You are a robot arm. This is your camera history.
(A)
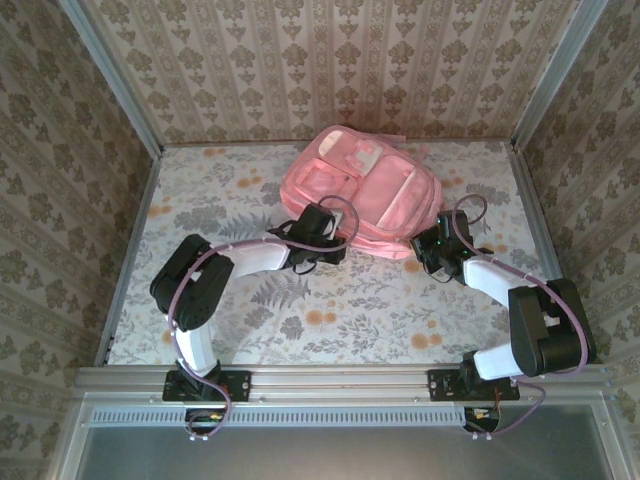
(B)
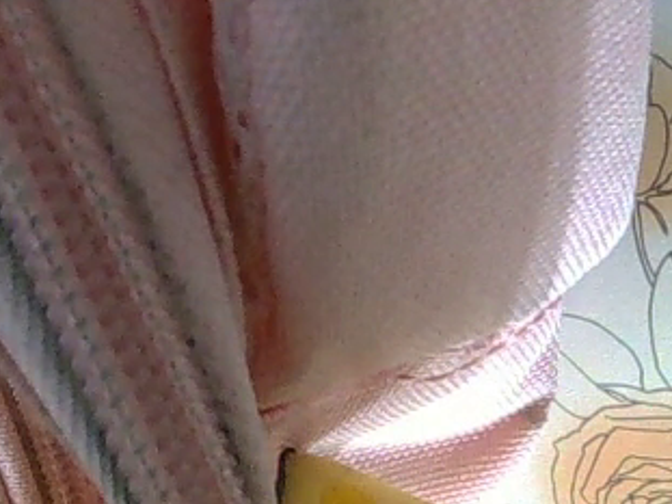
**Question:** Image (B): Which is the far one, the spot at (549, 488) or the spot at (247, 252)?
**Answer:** The spot at (549, 488)

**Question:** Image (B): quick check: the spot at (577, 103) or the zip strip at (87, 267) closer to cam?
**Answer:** The zip strip at (87, 267)

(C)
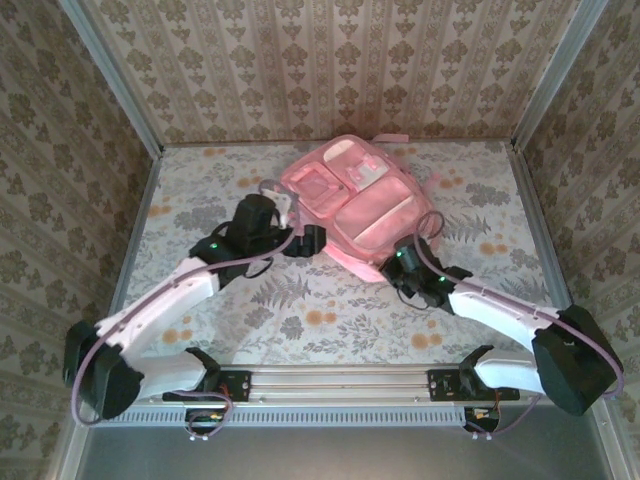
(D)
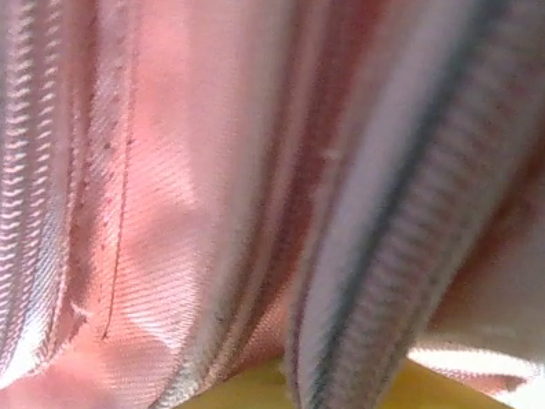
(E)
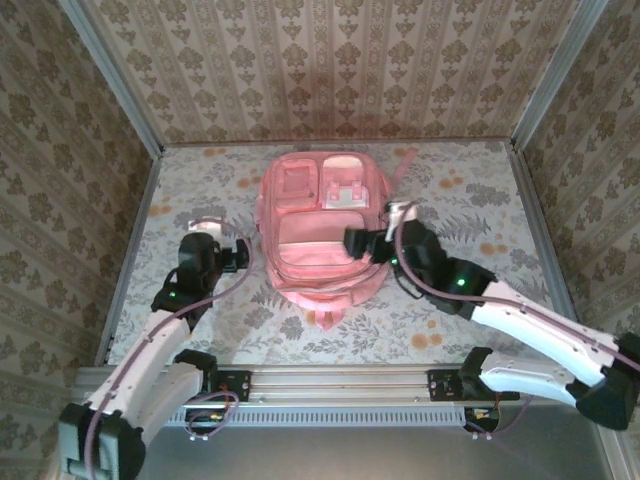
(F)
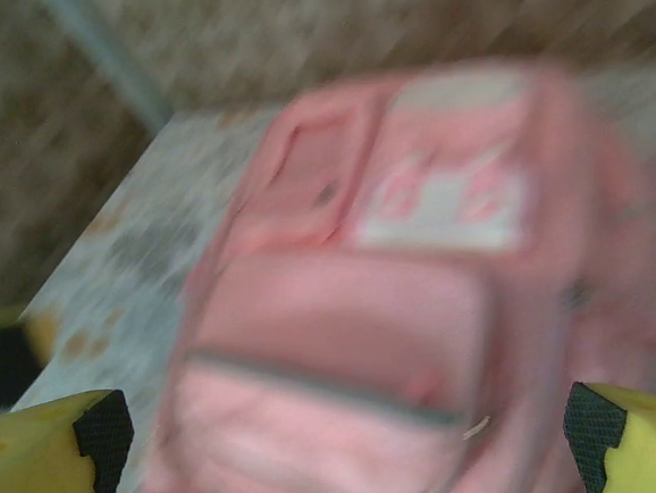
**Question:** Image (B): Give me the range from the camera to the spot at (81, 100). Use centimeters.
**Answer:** Around 6.0 centimetres

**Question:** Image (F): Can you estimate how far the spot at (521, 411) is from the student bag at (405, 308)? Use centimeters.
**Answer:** Around 8.1 centimetres

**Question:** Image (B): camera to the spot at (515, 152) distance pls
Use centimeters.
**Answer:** Around 8.2 centimetres

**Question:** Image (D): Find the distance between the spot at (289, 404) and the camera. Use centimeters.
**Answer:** Around 7.3 centimetres

